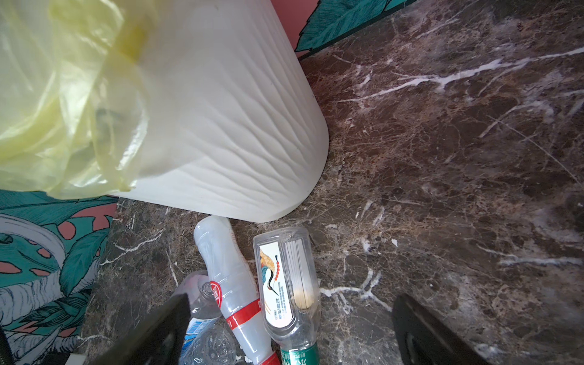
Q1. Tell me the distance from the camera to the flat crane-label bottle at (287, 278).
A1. Around 211 millimeters

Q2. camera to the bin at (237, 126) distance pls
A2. Around 157 millimeters

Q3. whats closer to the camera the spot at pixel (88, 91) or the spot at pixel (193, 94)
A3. The spot at pixel (88, 91)

